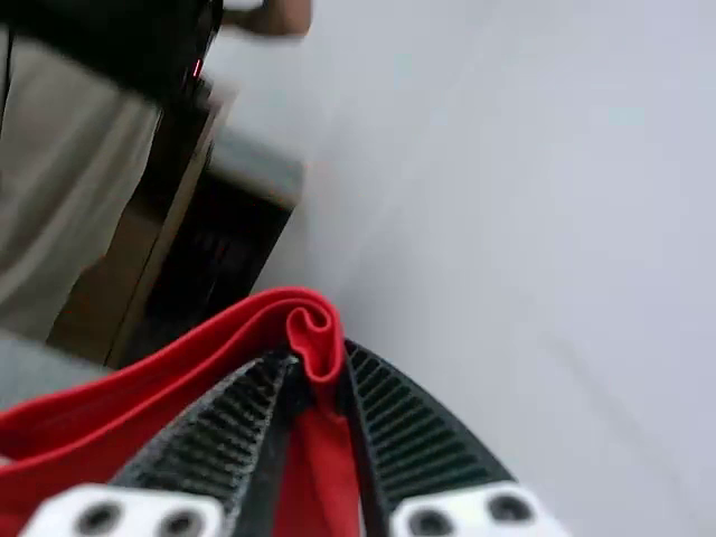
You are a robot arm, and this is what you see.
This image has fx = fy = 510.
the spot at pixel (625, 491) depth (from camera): 0.483 m
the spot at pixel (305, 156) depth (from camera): 1.519 m
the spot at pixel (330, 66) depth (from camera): 1.418 m
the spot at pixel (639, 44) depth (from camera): 0.709 m
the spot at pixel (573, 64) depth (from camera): 0.810 m
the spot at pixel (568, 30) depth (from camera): 0.858 m
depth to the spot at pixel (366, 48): 1.364 m
